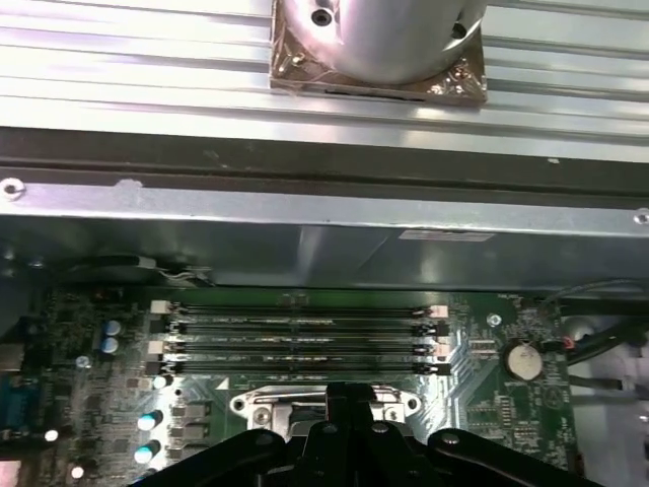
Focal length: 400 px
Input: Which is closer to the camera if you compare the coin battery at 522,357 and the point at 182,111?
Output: It's the coin battery at 522,357.
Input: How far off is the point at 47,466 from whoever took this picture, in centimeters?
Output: About 19.5 centimeters from the camera.
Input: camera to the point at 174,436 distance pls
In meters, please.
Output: Depth: 0.205 meters.
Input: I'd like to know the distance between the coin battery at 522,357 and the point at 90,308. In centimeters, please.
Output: I'd say 24.2 centimeters.
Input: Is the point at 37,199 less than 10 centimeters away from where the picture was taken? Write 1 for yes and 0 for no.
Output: 1
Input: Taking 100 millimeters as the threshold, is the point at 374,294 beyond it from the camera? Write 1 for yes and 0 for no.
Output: 1
